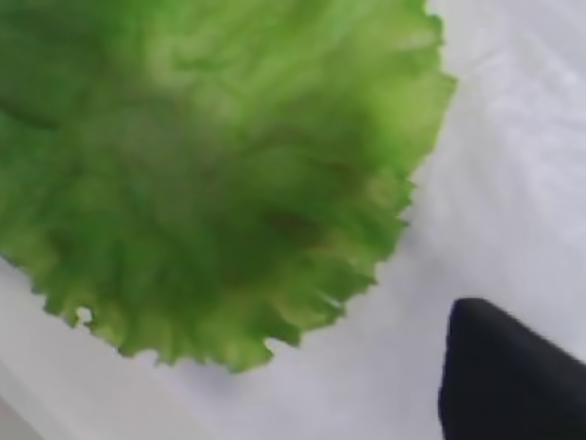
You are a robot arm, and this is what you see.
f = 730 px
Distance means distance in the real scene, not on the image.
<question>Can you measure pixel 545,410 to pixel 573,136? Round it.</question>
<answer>about 0.10 meters</answer>
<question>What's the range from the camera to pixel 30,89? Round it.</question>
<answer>about 0.17 meters</answer>
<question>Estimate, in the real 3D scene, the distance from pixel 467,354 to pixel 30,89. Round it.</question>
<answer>about 0.12 meters</answer>
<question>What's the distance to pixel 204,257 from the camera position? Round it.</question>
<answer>about 0.17 meters</answer>
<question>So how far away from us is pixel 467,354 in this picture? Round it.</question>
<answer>about 0.12 meters</answer>
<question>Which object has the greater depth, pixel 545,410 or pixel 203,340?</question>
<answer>pixel 203,340</answer>
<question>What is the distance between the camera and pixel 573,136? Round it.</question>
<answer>about 0.18 meters</answer>
